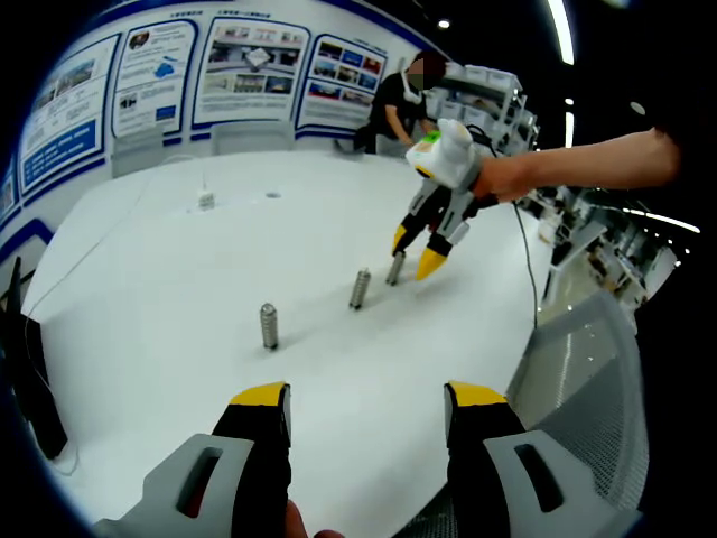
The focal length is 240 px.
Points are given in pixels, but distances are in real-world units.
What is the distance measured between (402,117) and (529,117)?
2606 millimetres

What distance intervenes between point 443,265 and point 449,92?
405.9cm

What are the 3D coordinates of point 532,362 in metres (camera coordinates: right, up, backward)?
(0.279, -0.144, -0.298)

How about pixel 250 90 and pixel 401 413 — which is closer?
pixel 401 413

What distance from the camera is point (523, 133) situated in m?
2.374

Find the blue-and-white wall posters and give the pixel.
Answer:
(252, 67)

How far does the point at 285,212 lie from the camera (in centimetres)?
46.7

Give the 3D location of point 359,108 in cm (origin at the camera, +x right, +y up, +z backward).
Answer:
(-4.9, 190.7, -223.8)

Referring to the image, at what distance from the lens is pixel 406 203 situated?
2.270 ft

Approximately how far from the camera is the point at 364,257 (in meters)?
0.399

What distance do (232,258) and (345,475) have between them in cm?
31.6

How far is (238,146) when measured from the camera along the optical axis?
863 millimetres

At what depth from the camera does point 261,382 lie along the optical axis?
0.193 m

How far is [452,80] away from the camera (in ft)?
6.087

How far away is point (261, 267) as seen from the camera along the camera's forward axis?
31.8cm

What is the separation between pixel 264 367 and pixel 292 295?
10.7 cm

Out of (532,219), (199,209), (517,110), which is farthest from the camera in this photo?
(517,110)
